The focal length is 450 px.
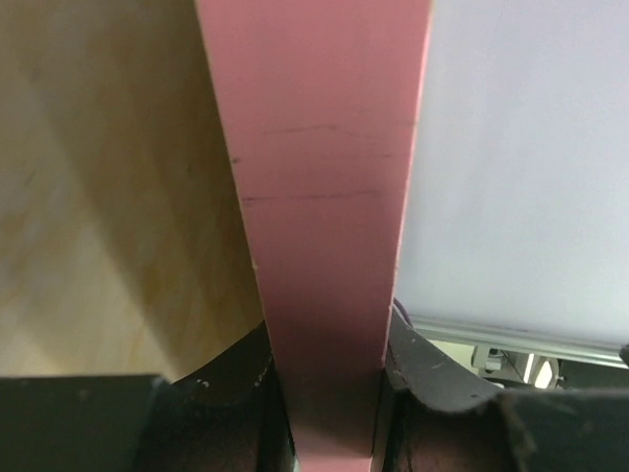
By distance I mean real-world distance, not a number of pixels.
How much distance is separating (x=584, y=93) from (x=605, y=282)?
0.330 meters

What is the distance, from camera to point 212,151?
242 millimetres

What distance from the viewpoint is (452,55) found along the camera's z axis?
0.555 m

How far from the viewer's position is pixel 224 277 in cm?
27.8

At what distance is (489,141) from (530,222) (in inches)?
6.27

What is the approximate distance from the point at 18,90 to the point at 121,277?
3.01 inches

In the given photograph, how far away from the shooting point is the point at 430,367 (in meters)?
0.081

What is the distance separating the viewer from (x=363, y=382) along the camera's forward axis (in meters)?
0.094

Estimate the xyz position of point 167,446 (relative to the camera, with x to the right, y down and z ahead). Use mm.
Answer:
(-13, 19, 40)

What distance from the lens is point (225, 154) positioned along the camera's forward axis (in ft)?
0.846

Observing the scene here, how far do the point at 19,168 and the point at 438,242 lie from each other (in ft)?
2.287

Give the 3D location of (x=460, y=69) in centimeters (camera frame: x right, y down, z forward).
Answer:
(18.6, -21.1, 56.5)

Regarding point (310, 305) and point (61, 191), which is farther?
point (61, 191)

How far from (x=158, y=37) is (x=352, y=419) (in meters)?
0.161

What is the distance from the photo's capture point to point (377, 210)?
0.065m

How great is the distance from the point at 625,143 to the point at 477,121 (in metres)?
0.194

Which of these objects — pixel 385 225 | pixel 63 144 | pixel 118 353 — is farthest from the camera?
pixel 118 353

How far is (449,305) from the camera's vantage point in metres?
0.846

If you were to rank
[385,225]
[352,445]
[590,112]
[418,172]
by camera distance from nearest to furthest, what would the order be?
[385,225]
[352,445]
[590,112]
[418,172]

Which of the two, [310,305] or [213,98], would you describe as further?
[213,98]

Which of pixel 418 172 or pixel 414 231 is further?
pixel 414 231

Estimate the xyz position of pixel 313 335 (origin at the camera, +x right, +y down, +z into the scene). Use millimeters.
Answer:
(0, 18, 84)

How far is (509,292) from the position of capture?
78.2 centimetres
